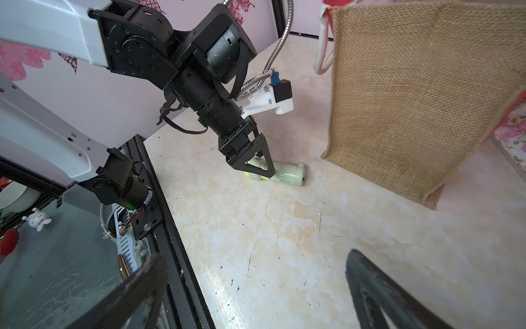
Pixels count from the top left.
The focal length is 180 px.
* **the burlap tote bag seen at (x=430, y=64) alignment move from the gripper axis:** 17.8 cm right, then 8.4 cm up
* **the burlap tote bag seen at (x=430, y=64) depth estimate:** 19.0 cm
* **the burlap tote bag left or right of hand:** Right
